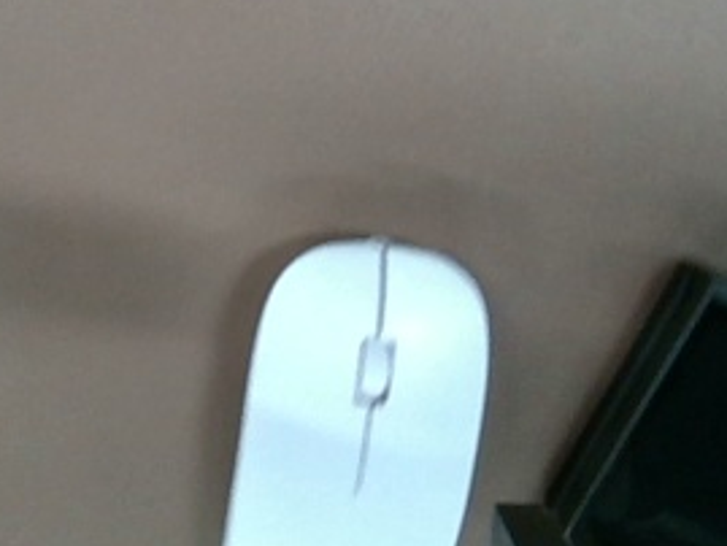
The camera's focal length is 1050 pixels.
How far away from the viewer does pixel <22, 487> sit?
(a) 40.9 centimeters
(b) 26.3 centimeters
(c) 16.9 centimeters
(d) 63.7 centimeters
b

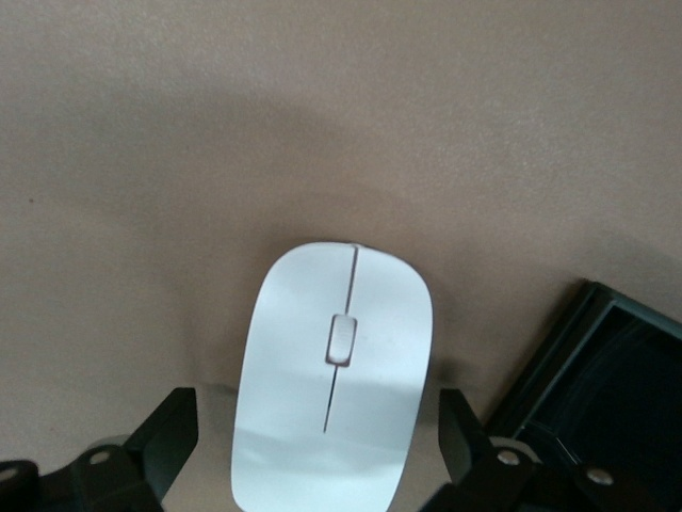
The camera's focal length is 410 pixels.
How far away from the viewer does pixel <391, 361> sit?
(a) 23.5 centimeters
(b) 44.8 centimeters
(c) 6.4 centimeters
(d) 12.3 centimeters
d

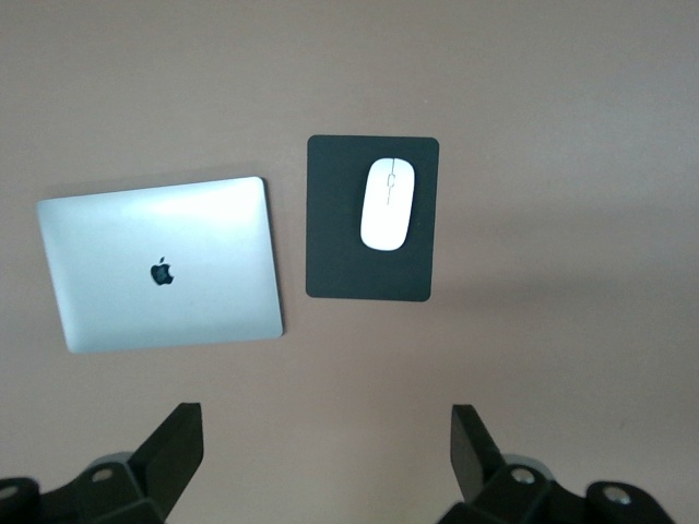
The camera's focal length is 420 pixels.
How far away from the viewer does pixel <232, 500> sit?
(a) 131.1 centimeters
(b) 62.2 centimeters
b

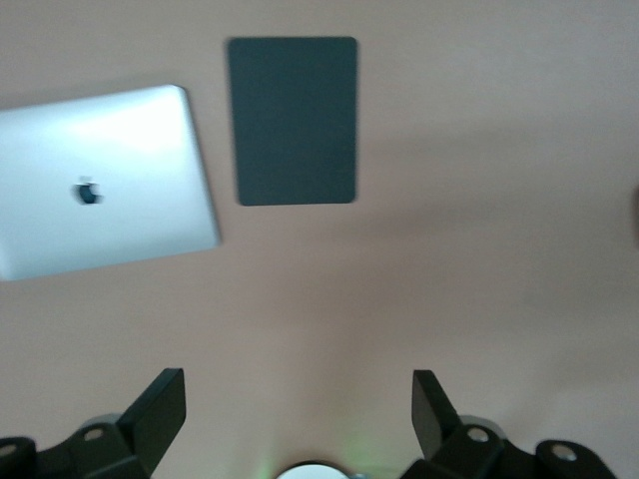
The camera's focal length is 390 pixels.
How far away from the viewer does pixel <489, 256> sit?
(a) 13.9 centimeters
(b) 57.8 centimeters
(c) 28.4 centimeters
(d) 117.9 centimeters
b

